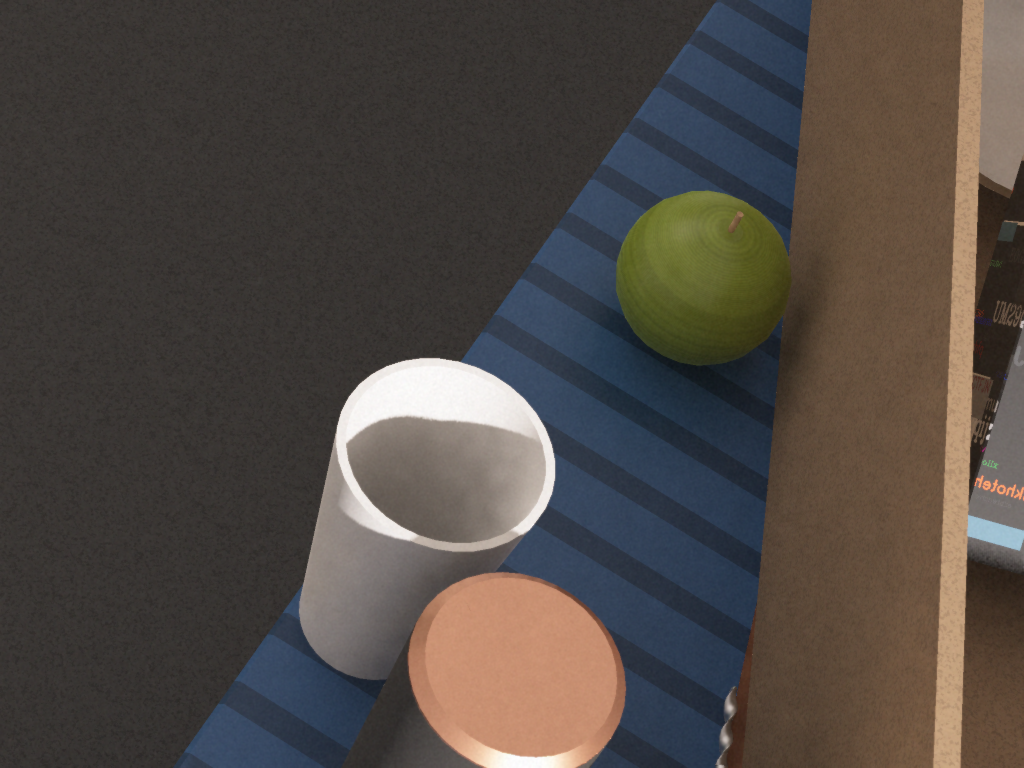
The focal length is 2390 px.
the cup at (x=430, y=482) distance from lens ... 803 millimeters
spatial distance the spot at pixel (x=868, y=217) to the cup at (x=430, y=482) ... 196 millimeters
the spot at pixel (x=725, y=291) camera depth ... 882 millimeters
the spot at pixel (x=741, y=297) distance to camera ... 885 millimeters
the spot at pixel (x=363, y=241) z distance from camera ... 2045 millimeters
